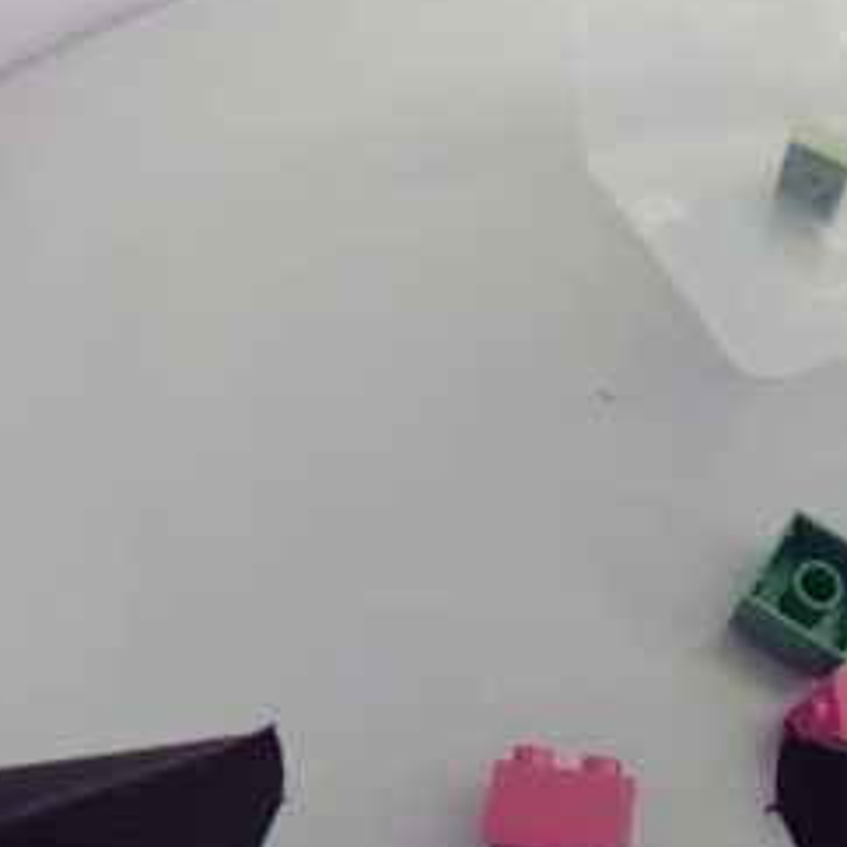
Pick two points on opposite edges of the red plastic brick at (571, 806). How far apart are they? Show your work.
Physical size ≈ 3.2 cm
Edge pixels: (487, 794), (632, 815)
Size in pixels = √((632 − 487)² + (815 − 794)²) = 147 px
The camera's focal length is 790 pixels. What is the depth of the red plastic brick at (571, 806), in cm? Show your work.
Distance = focal length × physical size / size in pixels = 790 × 3.2 / 147 = 17.2 cm
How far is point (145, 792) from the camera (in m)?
0.070
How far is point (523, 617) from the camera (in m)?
0.217
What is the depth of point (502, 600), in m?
0.219
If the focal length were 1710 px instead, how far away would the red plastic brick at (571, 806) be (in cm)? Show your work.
Distance = focal length × physical size / size in pixels = 1710 × 3.2 / 147 = 37.2 cm
